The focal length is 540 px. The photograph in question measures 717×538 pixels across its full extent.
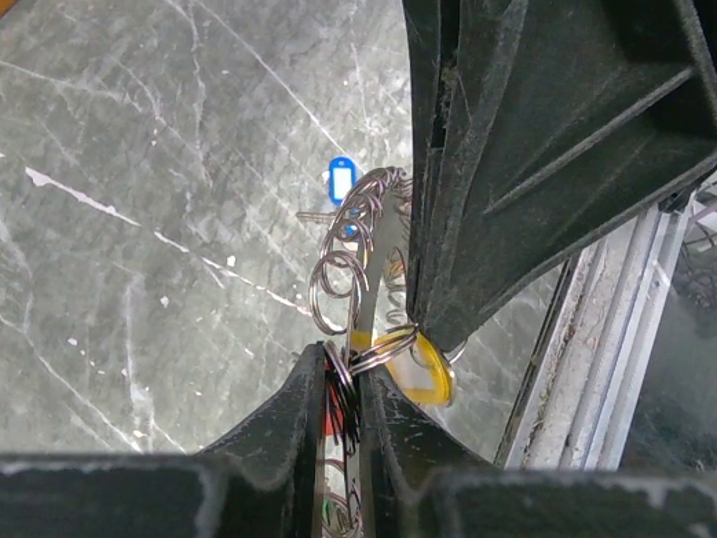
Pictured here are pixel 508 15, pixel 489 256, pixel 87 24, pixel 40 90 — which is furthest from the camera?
pixel 87 24

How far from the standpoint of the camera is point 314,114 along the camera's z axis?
0.49 meters

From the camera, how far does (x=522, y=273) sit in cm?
13.1

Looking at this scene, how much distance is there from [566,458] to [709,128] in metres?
0.37

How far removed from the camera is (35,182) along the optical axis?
0.42m

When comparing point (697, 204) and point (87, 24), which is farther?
point (697, 204)

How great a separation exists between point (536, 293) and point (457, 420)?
0.13m

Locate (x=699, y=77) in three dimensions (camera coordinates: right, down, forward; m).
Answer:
(0.068, -0.038, 0.109)

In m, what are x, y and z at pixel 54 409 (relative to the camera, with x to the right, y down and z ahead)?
(-0.213, 0.098, 0.368)

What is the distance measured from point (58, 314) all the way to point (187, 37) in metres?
0.27

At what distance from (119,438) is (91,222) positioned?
16.7 centimetres

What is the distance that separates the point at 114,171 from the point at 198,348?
16.2cm

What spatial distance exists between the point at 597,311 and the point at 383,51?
1.026ft

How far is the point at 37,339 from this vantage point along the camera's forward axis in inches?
14.99

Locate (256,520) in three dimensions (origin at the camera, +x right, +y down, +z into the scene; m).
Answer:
(-0.008, 0.021, 0.044)

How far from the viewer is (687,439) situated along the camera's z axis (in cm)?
45.2

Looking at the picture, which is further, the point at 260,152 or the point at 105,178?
the point at 260,152

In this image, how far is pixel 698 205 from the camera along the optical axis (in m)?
0.55

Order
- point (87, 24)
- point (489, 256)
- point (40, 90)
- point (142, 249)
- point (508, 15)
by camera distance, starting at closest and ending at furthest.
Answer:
point (508, 15)
point (489, 256)
point (142, 249)
point (40, 90)
point (87, 24)

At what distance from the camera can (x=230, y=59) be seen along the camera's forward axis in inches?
19.25

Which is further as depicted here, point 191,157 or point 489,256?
point 191,157

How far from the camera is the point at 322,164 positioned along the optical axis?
0.47 meters

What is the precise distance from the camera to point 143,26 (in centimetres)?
48.3
